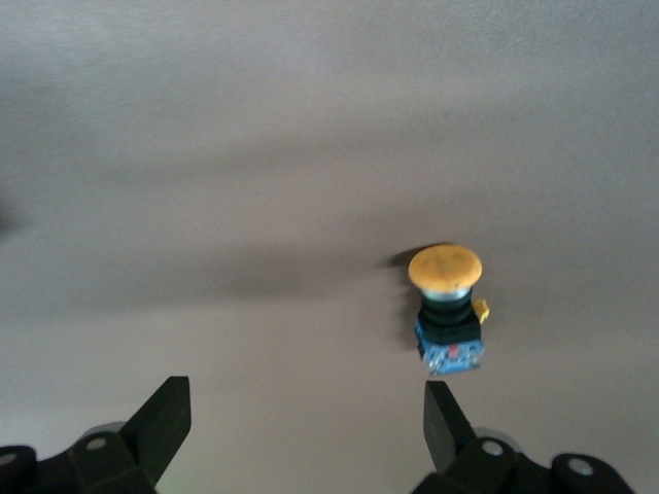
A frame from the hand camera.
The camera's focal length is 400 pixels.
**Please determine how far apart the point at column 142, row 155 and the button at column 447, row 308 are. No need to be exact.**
18 cm.

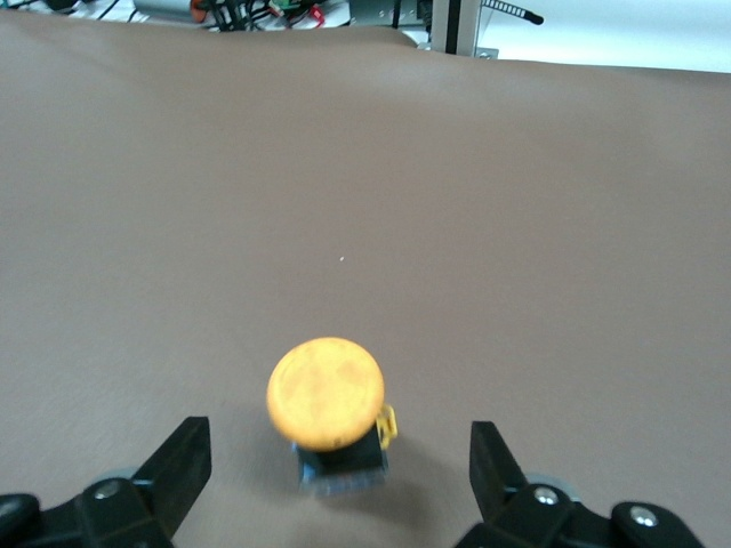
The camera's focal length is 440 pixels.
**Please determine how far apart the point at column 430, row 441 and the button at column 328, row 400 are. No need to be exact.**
8 cm.

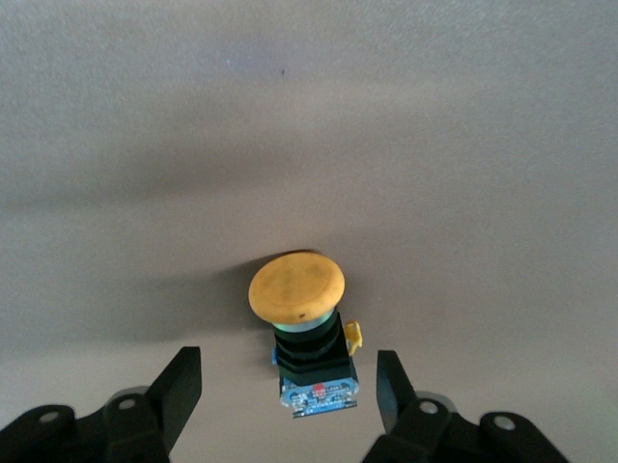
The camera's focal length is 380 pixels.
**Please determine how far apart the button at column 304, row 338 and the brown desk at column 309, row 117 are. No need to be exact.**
8 cm.

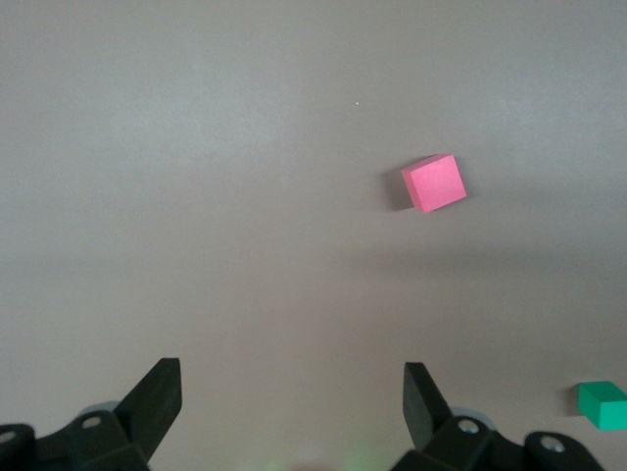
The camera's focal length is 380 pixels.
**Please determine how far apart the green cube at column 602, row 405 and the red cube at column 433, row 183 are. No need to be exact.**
44 cm.

